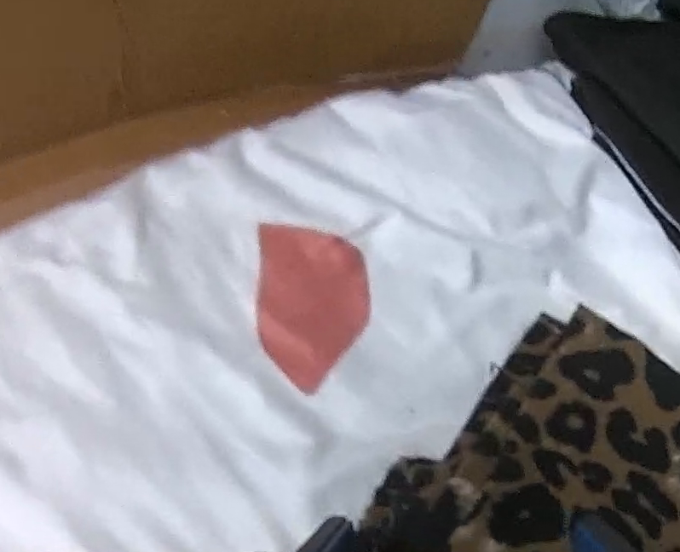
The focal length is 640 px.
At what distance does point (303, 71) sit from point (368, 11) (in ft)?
0.17

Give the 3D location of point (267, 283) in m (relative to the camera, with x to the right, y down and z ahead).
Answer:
(-0.030, 0.003, 0.258)

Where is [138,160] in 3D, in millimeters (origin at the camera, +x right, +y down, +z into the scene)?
(-107, -62, 315)

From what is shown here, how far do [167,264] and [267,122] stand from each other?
0.13 meters

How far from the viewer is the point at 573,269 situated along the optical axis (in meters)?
0.29

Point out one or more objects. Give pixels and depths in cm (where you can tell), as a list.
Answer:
- leopard-print garment (604,488)
- white bedsheet (85,336): 22.8 cm

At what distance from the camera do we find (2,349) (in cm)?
21.8

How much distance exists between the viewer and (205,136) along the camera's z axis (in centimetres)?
33.4

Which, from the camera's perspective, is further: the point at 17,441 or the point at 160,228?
the point at 160,228

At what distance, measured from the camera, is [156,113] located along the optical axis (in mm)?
341

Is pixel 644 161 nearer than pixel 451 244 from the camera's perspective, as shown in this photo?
No

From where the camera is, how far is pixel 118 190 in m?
0.28

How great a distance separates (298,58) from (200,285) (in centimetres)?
17.4

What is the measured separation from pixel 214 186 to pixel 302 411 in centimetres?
11.8

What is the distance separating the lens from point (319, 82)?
38.1 cm

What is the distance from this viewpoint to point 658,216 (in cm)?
32.6

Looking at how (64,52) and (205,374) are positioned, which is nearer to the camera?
(205,374)

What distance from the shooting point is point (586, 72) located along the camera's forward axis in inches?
15.03
